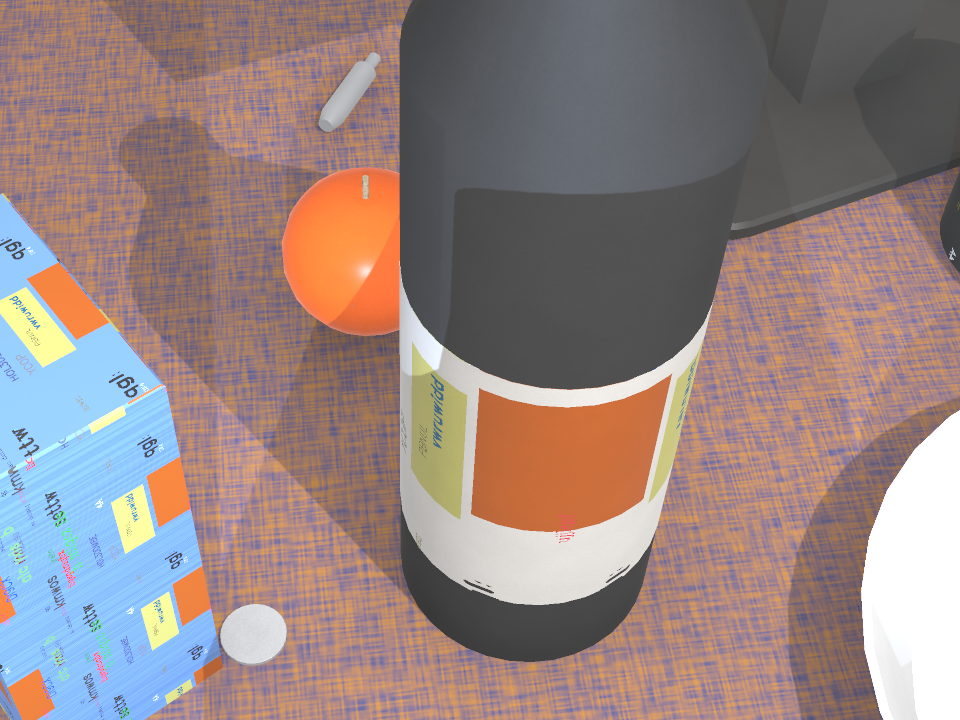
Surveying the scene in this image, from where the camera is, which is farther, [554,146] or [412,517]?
[412,517]

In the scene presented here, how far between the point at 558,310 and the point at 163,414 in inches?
4.23

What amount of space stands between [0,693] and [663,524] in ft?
0.771

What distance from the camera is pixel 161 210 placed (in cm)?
64.2

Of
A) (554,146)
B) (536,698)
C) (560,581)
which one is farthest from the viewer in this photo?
(536,698)

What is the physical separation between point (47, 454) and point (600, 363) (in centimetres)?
14.0

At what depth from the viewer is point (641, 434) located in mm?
427

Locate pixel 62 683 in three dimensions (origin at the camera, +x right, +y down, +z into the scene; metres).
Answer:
(-0.124, 0.096, 0.452)

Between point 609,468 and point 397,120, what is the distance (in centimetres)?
29.4

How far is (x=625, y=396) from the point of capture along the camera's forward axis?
15.98 inches

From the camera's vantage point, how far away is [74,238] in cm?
63.0

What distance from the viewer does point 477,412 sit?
415 millimetres

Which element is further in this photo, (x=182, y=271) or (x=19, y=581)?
(x=182, y=271)

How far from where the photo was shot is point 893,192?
66.5 cm

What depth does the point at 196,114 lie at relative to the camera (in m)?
0.678

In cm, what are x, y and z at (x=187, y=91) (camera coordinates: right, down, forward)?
(-13.2, -12.1, 68.7)

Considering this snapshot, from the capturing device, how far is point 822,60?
0.666 meters

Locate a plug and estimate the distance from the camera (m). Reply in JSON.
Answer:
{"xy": [348, 93], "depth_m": 0.675}
